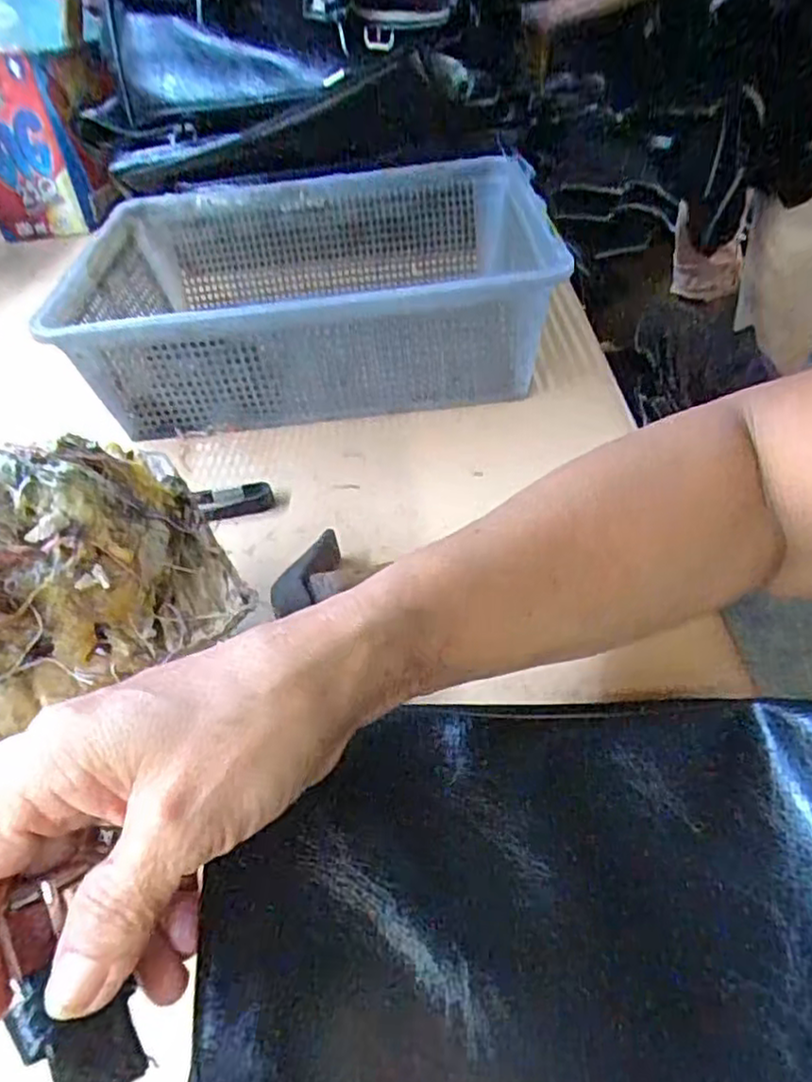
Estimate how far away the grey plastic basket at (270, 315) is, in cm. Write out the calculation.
Endpoints: (30, 325), (573, 268)
Physical size ≈ 38.2 cm
Size in the image = sqrt((573 - 30)^2 + (325 - 268)^2) = 546 px
Focal length ≈ 700 px
Distance from the camera = focal length * physical size / size in the image = 700 * 38.2 / 546 = 49.0 cm
